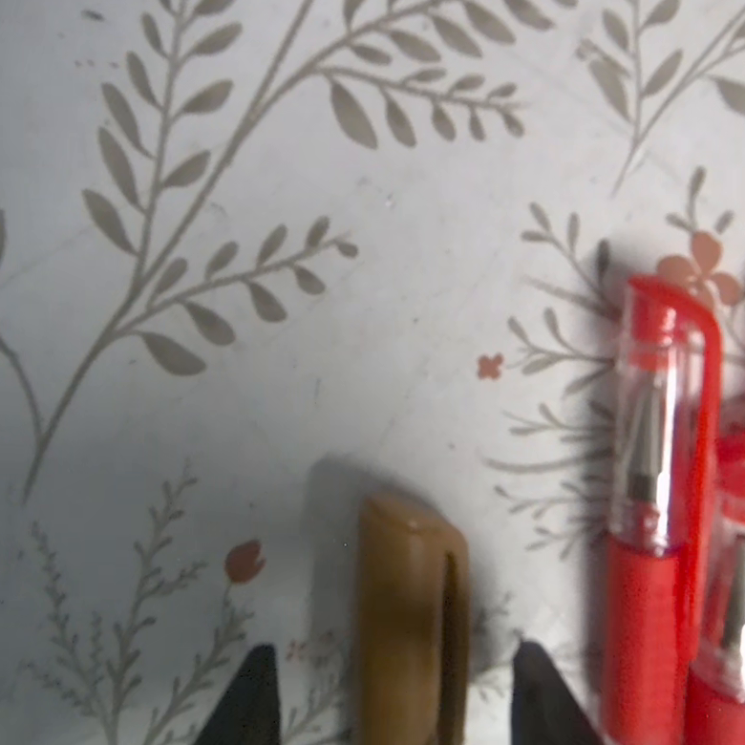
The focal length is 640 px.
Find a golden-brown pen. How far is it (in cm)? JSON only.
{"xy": [408, 734], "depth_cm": 9.7}
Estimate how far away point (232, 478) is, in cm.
9.8
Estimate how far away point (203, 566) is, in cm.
10.0
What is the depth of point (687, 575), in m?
0.092
